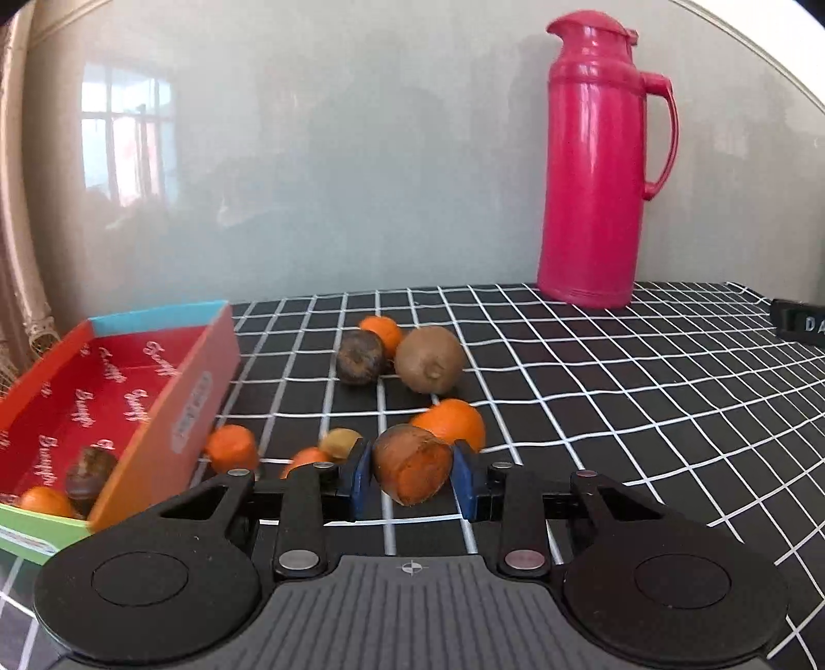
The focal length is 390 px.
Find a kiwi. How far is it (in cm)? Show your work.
Location: (431, 356)
Endpoints: (406, 336), (454, 384)
Apparent size = √((454 − 406)² + (384 − 336)²) = 68 px
Actual size ≈ 4.7 cm
Distance from the camera = focal length × actual size / apparent size = 390 × 4.7 / 68 = 27.0 cm
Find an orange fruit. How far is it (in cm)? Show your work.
Location: (454, 419)
Endpoints: (429, 408), (485, 437)
Apparent size = √((485 − 429)² + (437 − 408)²) = 63 px
Actual size ≈ 3.4 cm
Distance from the camera = focal length × actual size / apparent size = 390 × 3.4 / 63 = 21.0 cm
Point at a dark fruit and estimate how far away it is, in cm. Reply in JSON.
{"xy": [411, 462], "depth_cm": 12.0}
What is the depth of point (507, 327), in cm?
38.0
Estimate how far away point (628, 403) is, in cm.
26.1
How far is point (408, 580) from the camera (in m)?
0.056
